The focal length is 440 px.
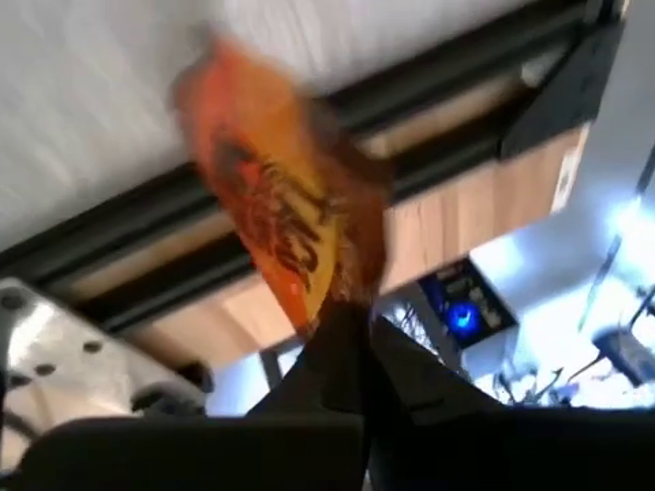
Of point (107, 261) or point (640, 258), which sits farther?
point (640, 258)

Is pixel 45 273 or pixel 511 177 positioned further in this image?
pixel 511 177

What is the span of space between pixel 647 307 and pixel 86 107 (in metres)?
3.373

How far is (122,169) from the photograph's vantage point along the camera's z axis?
196 mm

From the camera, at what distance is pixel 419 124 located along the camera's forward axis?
0.222 m

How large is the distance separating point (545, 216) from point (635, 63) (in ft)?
4.490

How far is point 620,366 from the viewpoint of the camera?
2.655 m

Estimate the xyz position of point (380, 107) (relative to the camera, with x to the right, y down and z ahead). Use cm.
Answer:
(2.2, -5.9, 19.1)

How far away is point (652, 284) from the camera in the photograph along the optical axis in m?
2.897

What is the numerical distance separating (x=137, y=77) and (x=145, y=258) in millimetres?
96

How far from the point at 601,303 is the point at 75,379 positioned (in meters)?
3.061

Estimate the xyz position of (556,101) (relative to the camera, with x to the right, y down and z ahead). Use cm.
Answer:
(11.2, -7.1, 22.2)

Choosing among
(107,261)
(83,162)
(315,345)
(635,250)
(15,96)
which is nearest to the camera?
(315,345)

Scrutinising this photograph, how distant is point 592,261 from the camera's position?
2318mm

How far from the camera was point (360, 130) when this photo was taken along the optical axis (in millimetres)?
195

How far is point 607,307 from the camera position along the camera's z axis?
2.776m

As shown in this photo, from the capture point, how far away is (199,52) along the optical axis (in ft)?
0.564
